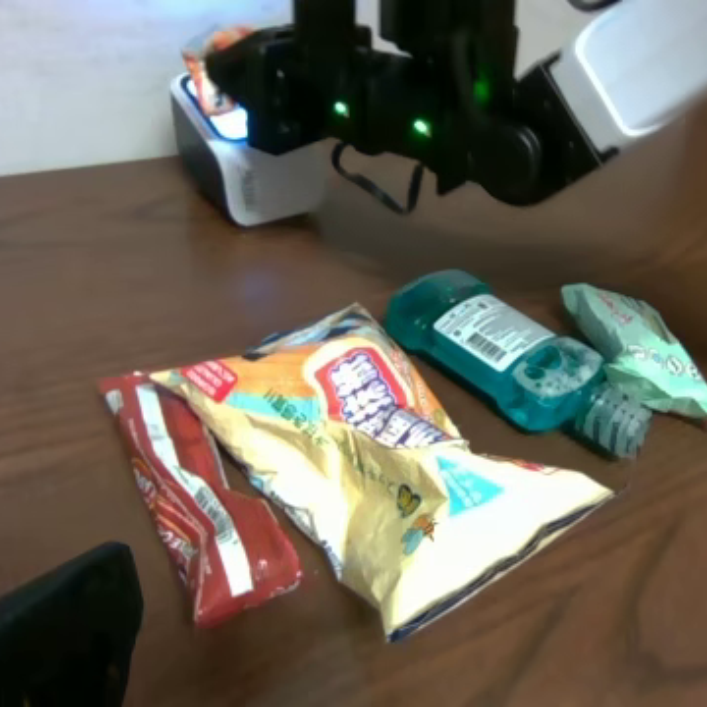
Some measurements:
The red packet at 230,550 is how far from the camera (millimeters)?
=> 257 mm.
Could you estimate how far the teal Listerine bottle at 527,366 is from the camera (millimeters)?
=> 367 mm.
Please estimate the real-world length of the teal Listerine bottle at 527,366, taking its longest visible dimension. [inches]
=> 7 in.
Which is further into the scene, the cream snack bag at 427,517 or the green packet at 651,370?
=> The green packet.
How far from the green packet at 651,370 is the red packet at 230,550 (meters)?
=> 0.25 m.
